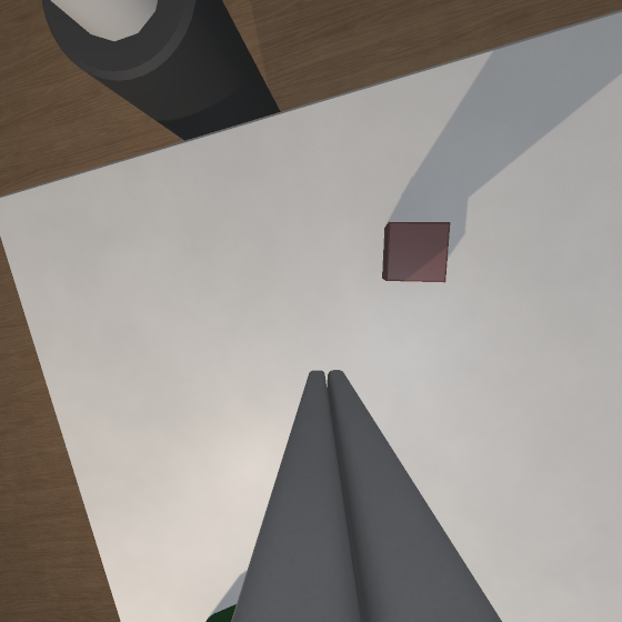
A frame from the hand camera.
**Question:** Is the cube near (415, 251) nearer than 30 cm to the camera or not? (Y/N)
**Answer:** Y

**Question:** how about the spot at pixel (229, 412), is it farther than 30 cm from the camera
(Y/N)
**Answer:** N

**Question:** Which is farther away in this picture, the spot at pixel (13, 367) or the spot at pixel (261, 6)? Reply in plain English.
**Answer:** The spot at pixel (13, 367) is further.

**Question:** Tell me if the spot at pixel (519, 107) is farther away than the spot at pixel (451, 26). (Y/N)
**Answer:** N

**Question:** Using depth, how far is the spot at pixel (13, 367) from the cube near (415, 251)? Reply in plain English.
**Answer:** Best guess: 129.6 cm.

